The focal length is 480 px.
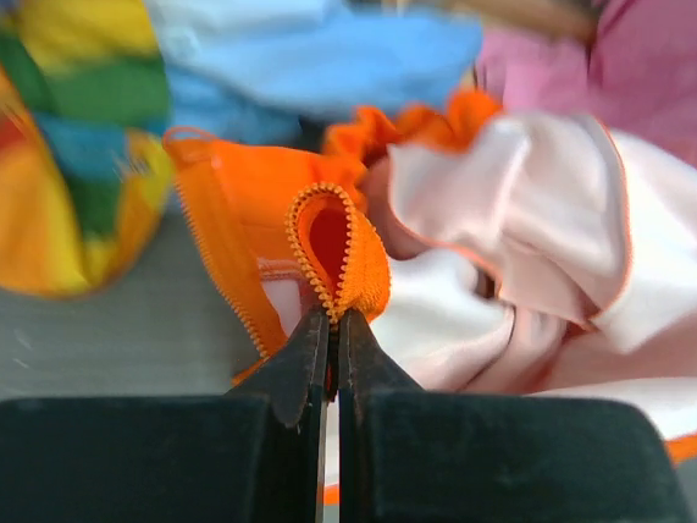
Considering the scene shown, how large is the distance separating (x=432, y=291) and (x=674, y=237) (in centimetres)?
14.1

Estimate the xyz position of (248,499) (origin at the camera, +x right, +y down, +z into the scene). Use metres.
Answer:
(-0.007, 0.016, 0.032)

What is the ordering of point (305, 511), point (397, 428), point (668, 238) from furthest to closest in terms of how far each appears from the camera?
point (668, 238)
point (305, 511)
point (397, 428)

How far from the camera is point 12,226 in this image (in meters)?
0.301

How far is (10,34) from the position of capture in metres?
0.292

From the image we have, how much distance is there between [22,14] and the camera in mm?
280

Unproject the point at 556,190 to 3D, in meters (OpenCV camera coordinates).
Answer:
(0.121, -0.042, 0.280)

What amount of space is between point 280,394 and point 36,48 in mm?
325

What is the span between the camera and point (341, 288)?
0.131 m

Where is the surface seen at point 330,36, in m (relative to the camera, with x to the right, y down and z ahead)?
(-0.014, -0.170, 0.359)

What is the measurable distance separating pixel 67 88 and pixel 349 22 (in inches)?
8.12

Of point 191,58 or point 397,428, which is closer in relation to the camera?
point 397,428

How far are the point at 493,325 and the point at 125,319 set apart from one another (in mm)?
275

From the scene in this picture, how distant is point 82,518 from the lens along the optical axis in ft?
0.093

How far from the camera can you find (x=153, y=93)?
1.088 feet

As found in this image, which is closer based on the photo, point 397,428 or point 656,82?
point 397,428

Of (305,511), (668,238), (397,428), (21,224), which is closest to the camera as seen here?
(397,428)

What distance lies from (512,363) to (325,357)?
0.239 metres

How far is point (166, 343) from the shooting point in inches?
14.90

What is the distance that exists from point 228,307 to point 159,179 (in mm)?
120

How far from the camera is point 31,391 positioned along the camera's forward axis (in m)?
0.338

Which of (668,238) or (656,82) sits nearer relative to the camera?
(668,238)

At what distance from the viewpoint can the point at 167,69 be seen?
0.342m
